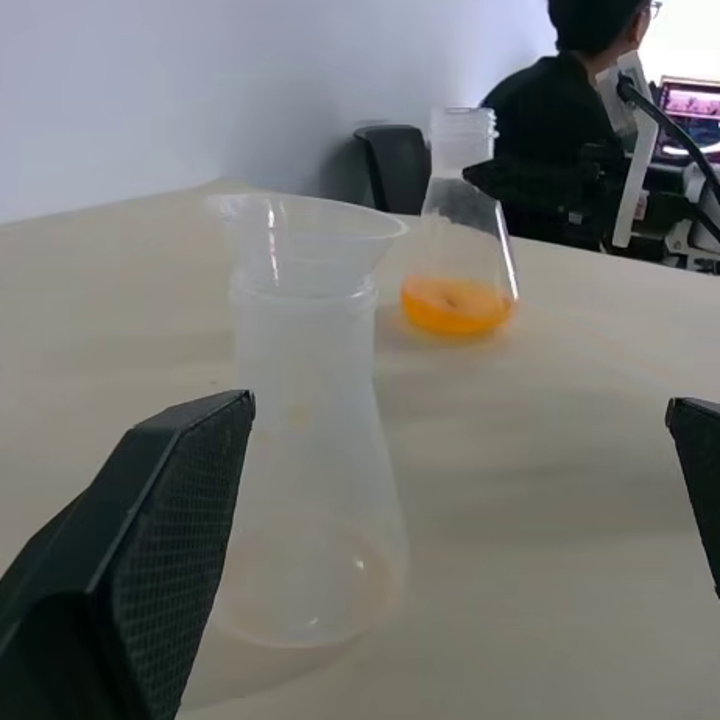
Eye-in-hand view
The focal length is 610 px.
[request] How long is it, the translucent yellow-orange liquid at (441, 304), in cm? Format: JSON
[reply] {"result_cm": 8.3}
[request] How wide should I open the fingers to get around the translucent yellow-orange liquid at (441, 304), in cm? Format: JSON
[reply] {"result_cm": 4.1}
